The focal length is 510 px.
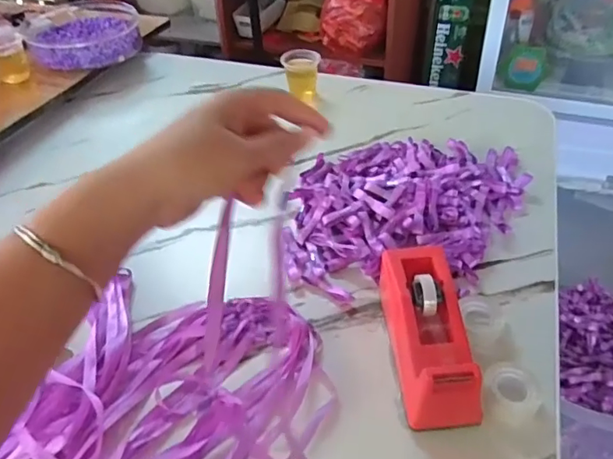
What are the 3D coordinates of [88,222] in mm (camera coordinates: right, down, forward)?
(-103, -3, 244)

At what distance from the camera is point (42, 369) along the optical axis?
24.9 centimetres

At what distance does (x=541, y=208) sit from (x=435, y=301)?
10.97 inches

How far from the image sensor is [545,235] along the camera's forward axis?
0.59 meters

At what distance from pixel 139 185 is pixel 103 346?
284 millimetres

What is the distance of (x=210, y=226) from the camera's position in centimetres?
65.3

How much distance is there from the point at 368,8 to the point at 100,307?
1.40 meters

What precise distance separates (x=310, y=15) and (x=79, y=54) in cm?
117.5

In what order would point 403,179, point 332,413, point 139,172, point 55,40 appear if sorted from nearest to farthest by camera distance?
point 139,172 < point 332,413 < point 403,179 < point 55,40

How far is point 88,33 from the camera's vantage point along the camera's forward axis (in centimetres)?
98.2

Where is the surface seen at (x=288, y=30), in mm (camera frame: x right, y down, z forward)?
(-69, -776, 1961)

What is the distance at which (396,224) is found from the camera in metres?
0.57

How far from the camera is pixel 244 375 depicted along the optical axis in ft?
1.54

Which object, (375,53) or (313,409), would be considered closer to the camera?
(313,409)

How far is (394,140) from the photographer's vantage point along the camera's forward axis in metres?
0.74

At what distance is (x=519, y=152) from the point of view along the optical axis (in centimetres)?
71.6

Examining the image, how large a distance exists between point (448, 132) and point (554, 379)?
43.7 cm

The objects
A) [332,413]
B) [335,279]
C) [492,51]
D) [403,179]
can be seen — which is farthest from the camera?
[492,51]

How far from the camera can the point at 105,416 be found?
0.43m

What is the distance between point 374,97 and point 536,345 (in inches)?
21.15

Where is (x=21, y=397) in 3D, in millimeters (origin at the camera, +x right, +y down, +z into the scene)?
(-132, 78, 243)

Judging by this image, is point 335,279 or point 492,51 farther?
point 492,51

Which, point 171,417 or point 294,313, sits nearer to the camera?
point 171,417
